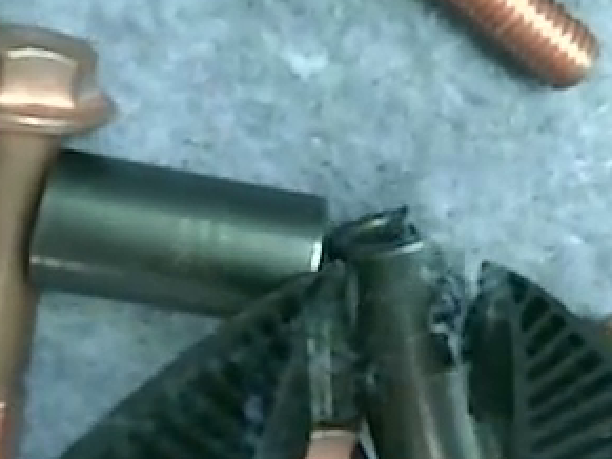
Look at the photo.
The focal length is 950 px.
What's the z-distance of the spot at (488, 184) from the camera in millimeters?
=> 131
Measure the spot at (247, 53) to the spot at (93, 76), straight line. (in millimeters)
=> 20
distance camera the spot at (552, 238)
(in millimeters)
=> 133
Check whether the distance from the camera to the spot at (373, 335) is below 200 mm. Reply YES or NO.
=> YES.
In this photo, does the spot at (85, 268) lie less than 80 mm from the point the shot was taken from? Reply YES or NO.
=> NO.
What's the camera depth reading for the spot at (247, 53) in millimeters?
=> 126
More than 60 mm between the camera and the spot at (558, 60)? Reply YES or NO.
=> YES.
